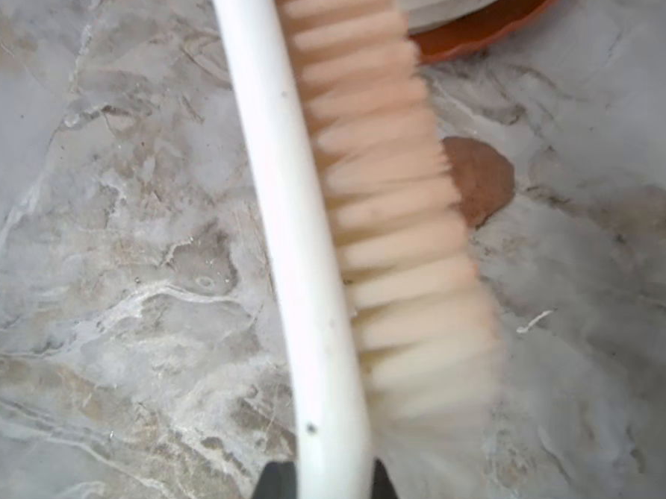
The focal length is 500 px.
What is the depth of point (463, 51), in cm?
22.9
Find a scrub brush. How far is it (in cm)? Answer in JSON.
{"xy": [384, 302], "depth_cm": 7.2}
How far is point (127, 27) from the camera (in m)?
0.281
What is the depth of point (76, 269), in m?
0.249
